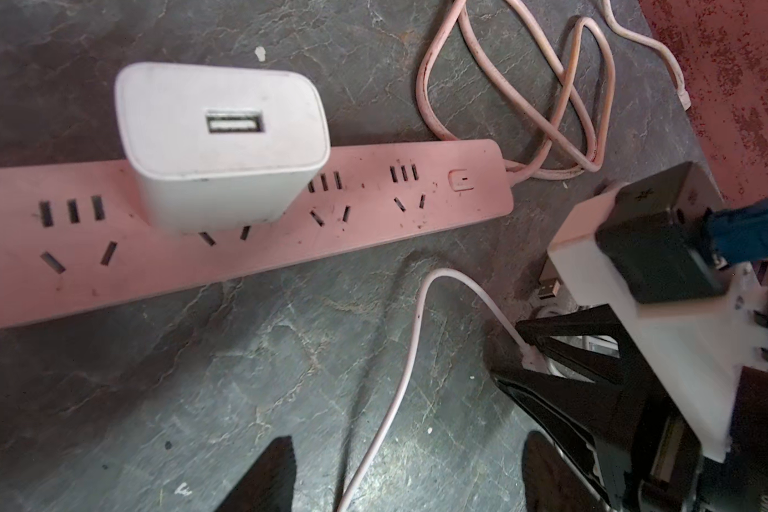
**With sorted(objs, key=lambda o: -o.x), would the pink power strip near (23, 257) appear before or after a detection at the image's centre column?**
after

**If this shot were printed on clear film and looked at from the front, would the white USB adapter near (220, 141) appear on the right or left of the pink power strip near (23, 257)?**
right

